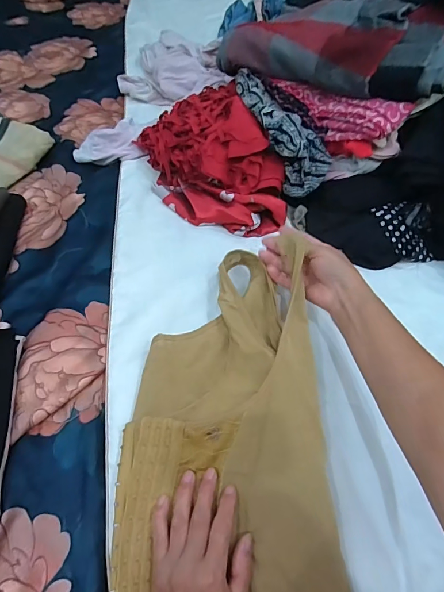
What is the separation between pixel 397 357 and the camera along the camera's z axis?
1.131 ft

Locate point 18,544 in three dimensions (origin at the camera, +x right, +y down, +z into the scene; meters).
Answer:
(-0.197, 0.239, 0.356)

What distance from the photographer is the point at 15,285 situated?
0.52m

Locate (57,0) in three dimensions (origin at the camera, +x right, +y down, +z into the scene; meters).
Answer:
(-0.486, -0.874, 1.093)

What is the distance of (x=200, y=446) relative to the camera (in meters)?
0.39

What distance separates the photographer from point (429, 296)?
1.714 feet

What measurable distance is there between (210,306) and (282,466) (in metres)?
0.23

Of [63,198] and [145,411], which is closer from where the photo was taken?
[145,411]

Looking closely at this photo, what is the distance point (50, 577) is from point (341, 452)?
311 millimetres

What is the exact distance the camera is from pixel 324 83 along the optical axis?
559 mm

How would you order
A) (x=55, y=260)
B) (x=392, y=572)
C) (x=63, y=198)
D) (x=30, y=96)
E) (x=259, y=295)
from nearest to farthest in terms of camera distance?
(x=392, y=572), (x=259, y=295), (x=55, y=260), (x=63, y=198), (x=30, y=96)

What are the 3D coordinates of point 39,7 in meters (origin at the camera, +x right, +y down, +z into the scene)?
(-0.525, -0.830, 1.062)

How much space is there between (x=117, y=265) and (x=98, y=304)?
2.52 inches

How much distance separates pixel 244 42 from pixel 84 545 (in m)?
0.71

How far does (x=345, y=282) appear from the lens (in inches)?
16.51

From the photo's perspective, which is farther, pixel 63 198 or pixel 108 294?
pixel 63 198

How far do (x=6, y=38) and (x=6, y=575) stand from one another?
114.1cm

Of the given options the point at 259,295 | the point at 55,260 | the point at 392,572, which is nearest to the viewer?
the point at 392,572

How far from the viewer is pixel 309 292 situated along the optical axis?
45.9cm

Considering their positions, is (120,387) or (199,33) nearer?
(120,387)

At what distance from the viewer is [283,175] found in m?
0.60

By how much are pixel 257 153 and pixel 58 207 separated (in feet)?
1.11

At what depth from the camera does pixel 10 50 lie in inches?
35.52
